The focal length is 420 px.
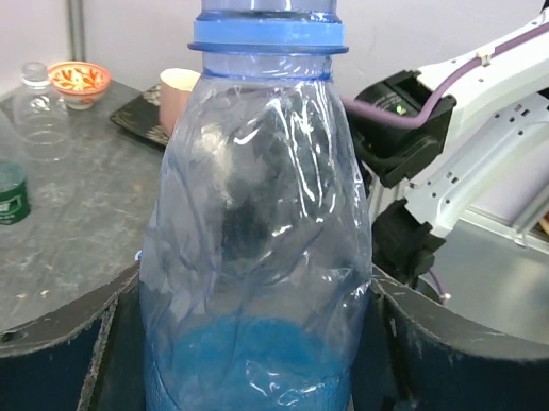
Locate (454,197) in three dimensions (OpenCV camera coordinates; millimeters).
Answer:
(219, -10, 513)

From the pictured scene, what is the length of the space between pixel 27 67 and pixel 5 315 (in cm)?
29.4

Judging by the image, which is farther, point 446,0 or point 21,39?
point 21,39

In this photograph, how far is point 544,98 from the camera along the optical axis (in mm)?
459

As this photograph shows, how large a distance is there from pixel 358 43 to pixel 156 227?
74.0 centimetres

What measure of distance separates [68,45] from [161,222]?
39.52 inches

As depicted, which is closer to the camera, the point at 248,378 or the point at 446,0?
the point at 248,378

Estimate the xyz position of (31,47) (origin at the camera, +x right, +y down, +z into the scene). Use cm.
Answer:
(-49.3, -32.2, 81.8)

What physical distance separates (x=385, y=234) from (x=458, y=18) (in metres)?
0.390

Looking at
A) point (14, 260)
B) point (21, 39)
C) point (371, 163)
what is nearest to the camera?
point (371, 163)

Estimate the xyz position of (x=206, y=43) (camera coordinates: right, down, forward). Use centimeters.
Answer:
(-1.4, -3.3, 8.5)

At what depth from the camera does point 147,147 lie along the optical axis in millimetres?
755

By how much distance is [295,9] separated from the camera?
0.079 meters

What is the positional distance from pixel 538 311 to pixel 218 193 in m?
0.773

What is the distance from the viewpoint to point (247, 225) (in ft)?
0.269

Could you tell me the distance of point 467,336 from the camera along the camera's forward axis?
0.249ft

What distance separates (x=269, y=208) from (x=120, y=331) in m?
0.037

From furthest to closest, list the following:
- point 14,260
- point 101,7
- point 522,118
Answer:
point 101,7, point 14,260, point 522,118

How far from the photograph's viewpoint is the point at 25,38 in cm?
79.3

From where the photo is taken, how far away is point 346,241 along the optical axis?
0.297 feet

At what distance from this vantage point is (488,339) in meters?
0.071

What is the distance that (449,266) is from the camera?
2.374 feet

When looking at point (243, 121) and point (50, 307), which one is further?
point (50, 307)
